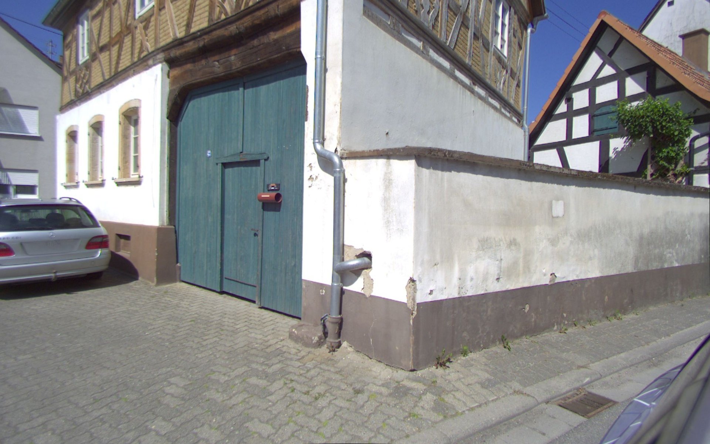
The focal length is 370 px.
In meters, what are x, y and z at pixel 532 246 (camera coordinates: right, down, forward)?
(2.07, 0.32, 4.16)

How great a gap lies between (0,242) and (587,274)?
8105 millimetres

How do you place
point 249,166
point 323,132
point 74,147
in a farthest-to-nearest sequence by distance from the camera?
1. point 74,147
2. point 249,166
3. point 323,132

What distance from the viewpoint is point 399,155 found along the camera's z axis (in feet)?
11.2

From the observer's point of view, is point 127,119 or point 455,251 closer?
point 455,251

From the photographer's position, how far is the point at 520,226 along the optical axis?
407 centimetres

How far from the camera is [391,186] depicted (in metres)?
3.45

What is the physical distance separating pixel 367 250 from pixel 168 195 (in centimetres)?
456

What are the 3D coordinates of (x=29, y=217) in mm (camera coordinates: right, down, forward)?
(-4875, -1, 5569)

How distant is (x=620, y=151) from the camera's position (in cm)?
889

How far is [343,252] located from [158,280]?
423cm

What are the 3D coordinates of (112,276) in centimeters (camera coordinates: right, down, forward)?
(-454, 107, 703)

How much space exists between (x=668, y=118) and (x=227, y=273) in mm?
9210

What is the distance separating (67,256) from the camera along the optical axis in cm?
580

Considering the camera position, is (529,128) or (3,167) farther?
(3,167)

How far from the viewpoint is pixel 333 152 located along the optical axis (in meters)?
3.77

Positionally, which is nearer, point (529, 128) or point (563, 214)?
point (563, 214)

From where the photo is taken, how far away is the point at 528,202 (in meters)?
4.15

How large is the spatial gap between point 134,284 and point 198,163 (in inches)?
90.3

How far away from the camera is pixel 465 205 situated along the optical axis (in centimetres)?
363

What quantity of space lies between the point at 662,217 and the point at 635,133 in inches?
122

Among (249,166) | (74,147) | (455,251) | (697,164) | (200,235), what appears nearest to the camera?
(455,251)

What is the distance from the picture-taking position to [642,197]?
5558mm
